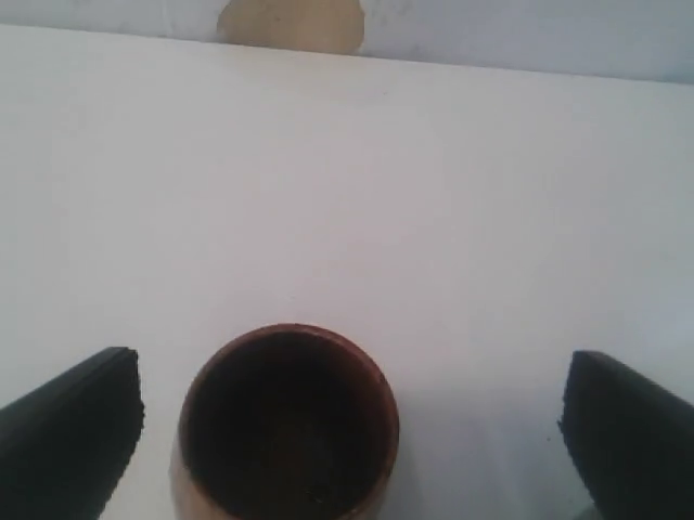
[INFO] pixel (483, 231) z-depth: 34.6 cm
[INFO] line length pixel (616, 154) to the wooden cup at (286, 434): 34.6 cm
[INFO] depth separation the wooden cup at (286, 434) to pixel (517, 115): 21.4 cm
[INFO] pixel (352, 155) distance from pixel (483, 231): 10.3 cm
